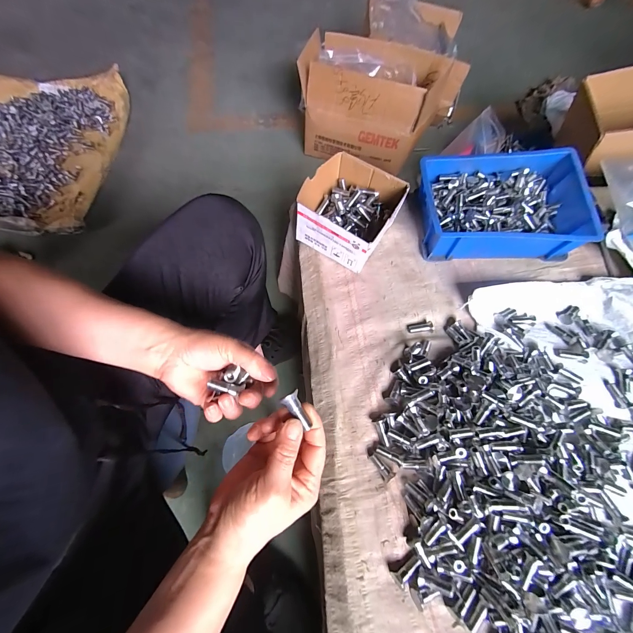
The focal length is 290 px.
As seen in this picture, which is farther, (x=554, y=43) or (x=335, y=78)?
(x=554, y=43)

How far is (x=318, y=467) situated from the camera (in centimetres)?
25.0

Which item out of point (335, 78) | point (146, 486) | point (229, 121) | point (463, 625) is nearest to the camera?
point (463, 625)

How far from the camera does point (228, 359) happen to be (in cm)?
27.6

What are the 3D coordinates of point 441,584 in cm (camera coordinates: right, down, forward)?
(13.4, 28.7, 31.6)

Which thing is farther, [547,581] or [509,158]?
[509,158]

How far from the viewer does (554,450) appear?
36.9cm

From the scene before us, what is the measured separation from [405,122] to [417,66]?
0.231 m

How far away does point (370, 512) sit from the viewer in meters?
0.353

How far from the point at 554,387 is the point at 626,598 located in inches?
9.15

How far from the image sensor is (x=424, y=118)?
2.936 feet

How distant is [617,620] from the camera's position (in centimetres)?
32.1

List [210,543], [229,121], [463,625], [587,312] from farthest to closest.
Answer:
[229,121] → [587,312] → [463,625] → [210,543]

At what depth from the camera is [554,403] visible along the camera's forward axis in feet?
1.341

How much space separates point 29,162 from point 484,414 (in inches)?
57.46

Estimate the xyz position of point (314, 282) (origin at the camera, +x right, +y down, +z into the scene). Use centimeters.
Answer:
(-0.3, -5.6, 48.6)

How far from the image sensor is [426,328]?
18.19 inches

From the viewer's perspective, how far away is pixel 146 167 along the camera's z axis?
1072 millimetres

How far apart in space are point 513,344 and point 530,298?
0.311 feet

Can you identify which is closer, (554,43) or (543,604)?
(543,604)

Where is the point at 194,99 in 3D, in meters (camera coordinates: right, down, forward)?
(-0.544, -0.973, 1.321)

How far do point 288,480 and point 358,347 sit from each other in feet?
0.810

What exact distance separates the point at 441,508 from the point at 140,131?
141.8 cm
